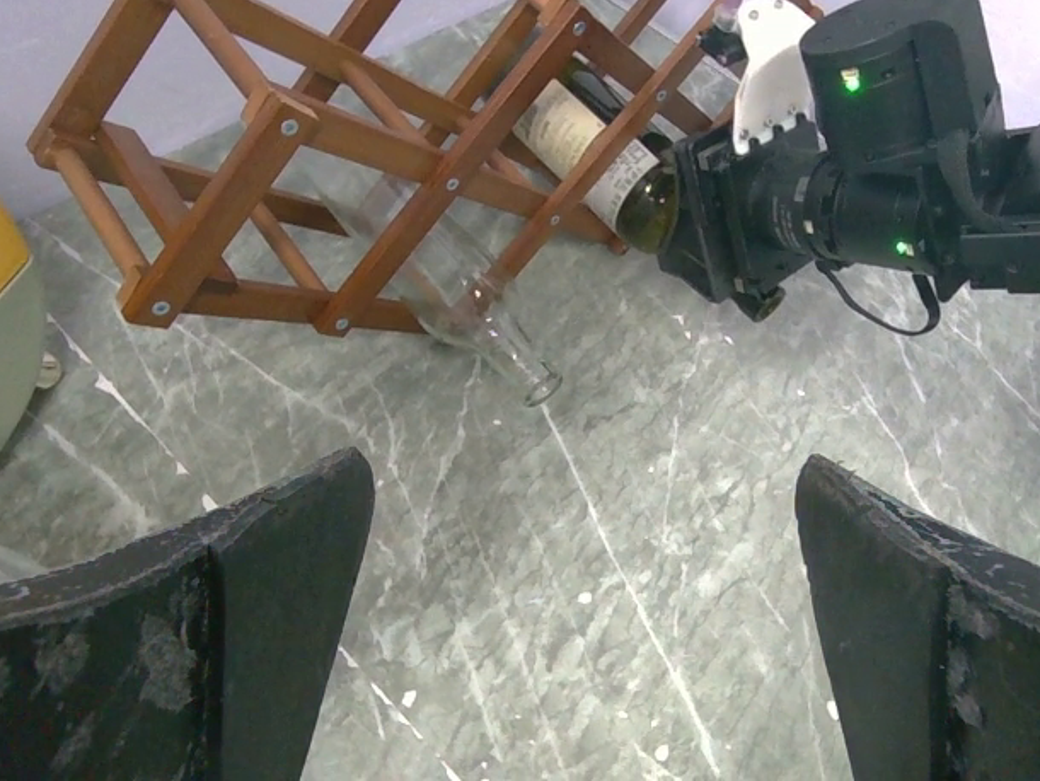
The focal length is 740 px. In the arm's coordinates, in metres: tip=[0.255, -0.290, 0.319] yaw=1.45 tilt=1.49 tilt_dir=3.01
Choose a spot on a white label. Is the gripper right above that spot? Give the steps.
White label: pixel (561, 125)
Going straight down, the gripper lands at: (512, 725)
Offset right in the image ≈ -0.001 m
Offset up in the image ≈ 0.369 m
Image right, in the arm's axes = (cos(yaw), sin(yaw)) = (cos(1.45), sin(1.45)) = (0.121, 0.993)
Image up, in the arm's axes = (-sin(yaw), cos(yaw)) = (-0.993, 0.121)
Move = offset right × image right + offset up × image up = -0.001 × (0.121, 0.993) + 0.369 × (-0.993, 0.121) = (-0.367, 0.044) m
New position = tip + move = (0.255, -0.290) + (-0.367, 0.044) = (-0.112, -0.246) m
Length of the move = √((-0.367)² + 0.044²) = 0.370 m
Lined up (within 0.02 m)? 0.370 ≥ 0.02, so no
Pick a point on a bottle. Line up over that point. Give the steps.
Bottle: pixel (631, 200)
Going straight down, the gripper lands at: (512, 725)
Offset right in the image ≈ 0.051 m
Offset up in the image ≈ 0.313 m
Image right, in the arm's axes = (cos(yaw), sin(yaw)) = (cos(1.45), sin(1.45)) = (0.121, 0.993)
Image up, in the arm's axes = (-sin(yaw), cos(yaw)) = (-0.993, 0.121)
Move = offset right × image right + offset up × image up = 0.051 × (0.121, 0.993) + 0.313 × (-0.993, 0.121) = (-0.305, 0.089) m
New position = tip + move = (0.255, -0.290) + (-0.305, 0.089) = (-0.050, -0.201) m
Length of the move = √((-0.305)² + 0.089²) = 0.318 m
Lined up already (within 0.02 m)? 0.318 ≥ 0.02, so no
